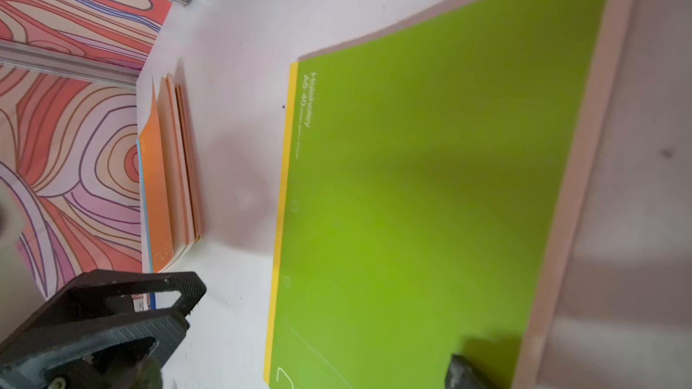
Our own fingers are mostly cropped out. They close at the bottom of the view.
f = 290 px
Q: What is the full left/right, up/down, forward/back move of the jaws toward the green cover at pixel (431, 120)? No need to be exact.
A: right: 0.05 metres, then up: 0.06 metres, then forward: 0.06 metres
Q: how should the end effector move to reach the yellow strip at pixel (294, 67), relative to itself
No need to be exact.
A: left: 0.01 metres, then up: 0.08 metres, then forward: 0.15 metres
